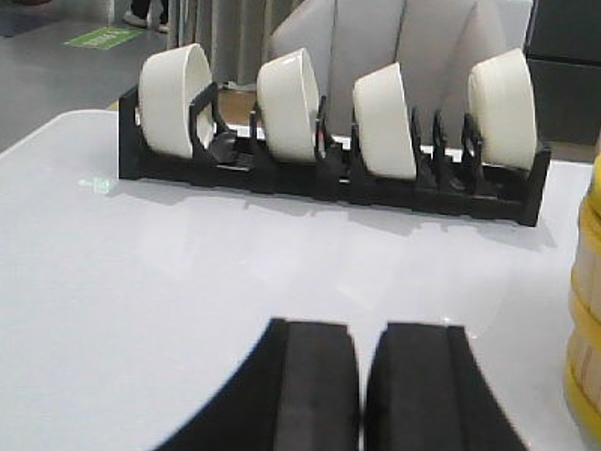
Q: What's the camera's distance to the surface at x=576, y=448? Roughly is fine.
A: Relative to the camera, the surface at x=576, y=448 sits at a depth of 40 centimetres.
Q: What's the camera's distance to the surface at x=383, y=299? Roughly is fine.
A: Relative to the camera, the surface at x=383, y=299 sits at a depth of 55 centimetres.
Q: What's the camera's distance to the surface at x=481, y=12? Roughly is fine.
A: Relative to the camera, the surface at x=481, y=12 sits at a depth of 143 centimetres.
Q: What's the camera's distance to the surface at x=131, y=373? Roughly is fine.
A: Relative to the camera, the surface at x=131, y=373 sits at a depth of 44 centimetres.
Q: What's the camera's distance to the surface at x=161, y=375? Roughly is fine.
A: Relative to the camera, the surface at x=161, y=375 sits at a depth of 44 centimetres.
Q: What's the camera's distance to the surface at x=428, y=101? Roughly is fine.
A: Relative to the camera, the surface at x=428, y=101 sits at a depth of 149 centimetres.
